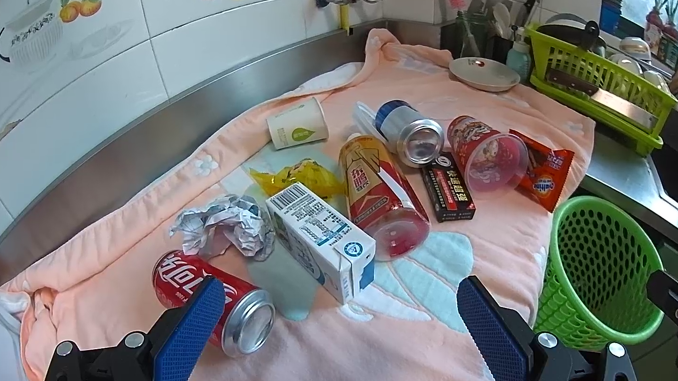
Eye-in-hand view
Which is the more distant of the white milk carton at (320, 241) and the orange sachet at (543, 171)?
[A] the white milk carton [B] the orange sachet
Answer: B
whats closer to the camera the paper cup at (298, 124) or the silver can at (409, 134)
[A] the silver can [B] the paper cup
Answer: A
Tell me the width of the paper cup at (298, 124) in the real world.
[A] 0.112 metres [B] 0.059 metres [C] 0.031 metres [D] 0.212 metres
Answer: B
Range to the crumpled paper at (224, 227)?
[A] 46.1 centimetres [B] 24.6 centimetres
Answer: B
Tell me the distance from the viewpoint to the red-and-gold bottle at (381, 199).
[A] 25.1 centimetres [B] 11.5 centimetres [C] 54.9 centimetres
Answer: A
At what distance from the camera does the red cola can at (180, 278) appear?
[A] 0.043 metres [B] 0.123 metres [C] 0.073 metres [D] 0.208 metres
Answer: D
